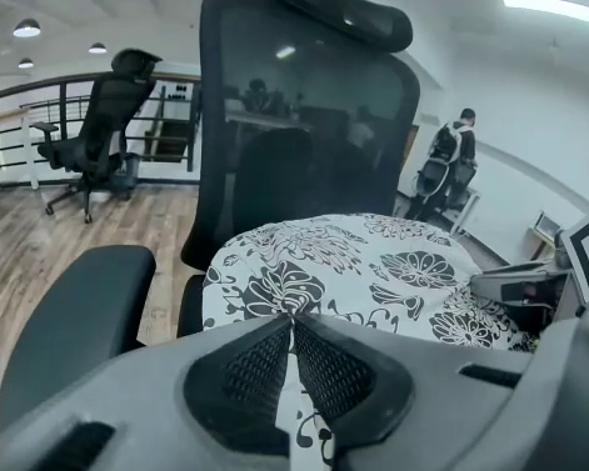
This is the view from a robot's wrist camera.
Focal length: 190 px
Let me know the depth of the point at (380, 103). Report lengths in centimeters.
34
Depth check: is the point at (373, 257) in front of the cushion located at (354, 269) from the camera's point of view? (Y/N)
N
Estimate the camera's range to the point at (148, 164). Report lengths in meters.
1.42
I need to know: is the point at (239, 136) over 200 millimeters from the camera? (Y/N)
Y
